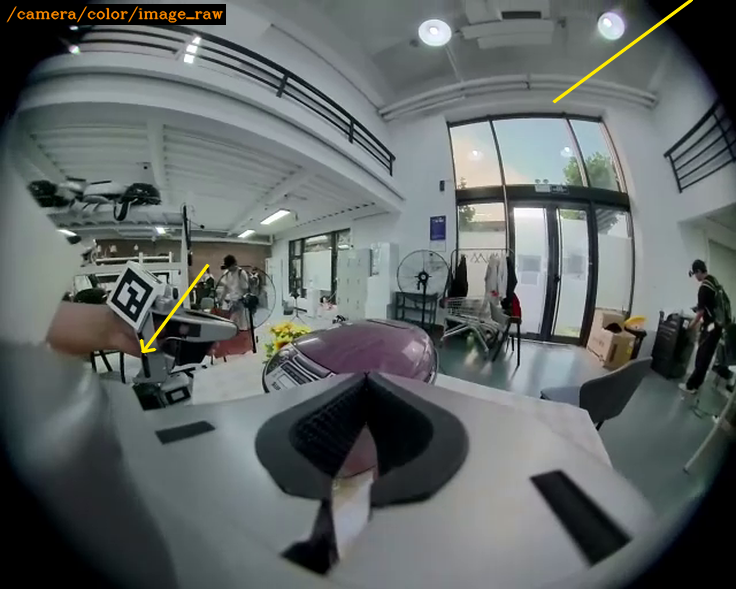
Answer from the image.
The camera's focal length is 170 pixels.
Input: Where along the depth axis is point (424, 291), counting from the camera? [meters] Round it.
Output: 2.6
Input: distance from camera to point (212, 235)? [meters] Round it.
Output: 4.3
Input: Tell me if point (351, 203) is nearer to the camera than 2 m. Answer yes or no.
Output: no
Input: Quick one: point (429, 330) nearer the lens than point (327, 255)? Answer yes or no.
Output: yes
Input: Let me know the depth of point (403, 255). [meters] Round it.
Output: 3.5
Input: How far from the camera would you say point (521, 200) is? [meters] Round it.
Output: 2.3
